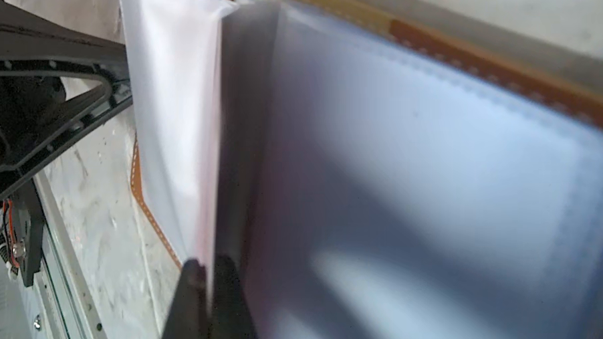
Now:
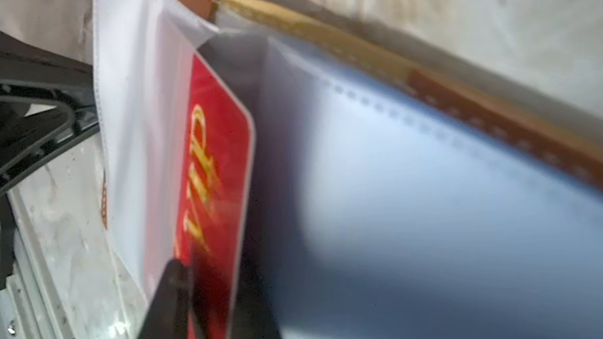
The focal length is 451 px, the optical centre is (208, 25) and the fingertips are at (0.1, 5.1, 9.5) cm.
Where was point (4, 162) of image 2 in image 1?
[47, 136]
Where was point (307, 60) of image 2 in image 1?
[312, 20]
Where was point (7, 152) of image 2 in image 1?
[48, 128]
